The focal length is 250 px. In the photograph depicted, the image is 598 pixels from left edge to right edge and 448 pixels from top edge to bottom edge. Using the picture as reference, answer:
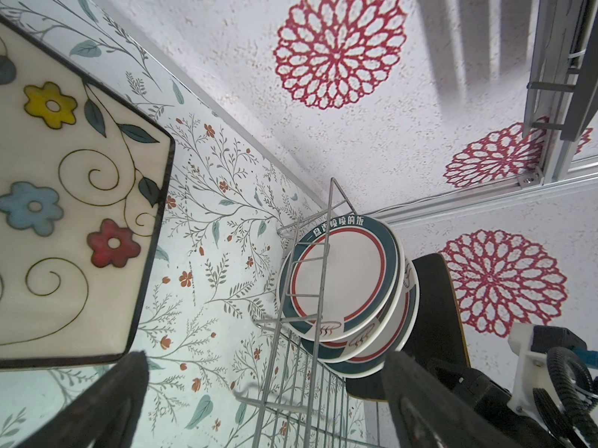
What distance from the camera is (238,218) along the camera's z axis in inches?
13.84

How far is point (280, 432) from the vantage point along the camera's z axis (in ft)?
1.101

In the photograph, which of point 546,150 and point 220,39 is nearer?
point 220,39

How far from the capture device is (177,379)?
230 mm

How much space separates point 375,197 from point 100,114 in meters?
0.605

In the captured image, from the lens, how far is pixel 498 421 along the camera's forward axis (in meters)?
0.269

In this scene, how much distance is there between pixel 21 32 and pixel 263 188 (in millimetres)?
306

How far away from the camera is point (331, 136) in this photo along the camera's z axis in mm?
488

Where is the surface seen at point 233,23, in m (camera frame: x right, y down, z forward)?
(-0.085, -0.239, 0.308)

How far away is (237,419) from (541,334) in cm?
33.3

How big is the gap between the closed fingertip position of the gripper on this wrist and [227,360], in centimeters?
22.7

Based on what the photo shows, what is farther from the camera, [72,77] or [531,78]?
[531,78]

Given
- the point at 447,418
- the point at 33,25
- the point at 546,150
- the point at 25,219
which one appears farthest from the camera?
the point at 546,150

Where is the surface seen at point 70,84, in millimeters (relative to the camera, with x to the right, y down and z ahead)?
(-191, -110, 186)

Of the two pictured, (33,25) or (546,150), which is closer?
(33,25)

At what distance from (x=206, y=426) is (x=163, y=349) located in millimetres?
92

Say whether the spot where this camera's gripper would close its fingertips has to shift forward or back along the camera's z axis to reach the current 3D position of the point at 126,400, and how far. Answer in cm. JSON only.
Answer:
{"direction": "back", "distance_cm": 2.0}

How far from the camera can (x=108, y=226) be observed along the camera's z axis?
0.193m

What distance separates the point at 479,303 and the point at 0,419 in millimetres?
722

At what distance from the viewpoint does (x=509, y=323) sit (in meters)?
0.554

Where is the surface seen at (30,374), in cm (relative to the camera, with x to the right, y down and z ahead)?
(-17.9, 9.5, 14.5)

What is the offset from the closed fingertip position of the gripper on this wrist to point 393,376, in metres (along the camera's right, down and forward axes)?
(0.047, 0.001, 0.002)

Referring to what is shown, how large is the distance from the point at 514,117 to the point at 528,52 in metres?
0.118

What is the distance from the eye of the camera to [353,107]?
0.433m

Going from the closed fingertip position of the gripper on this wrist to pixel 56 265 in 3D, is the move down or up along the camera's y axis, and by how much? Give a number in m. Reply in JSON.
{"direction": "up", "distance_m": 0.022}

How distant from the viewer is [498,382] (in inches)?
21.03

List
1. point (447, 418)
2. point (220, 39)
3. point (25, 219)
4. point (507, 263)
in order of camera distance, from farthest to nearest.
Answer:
point (507, 263) > point (220, 39) > point (25, 219) > point (447, 418)
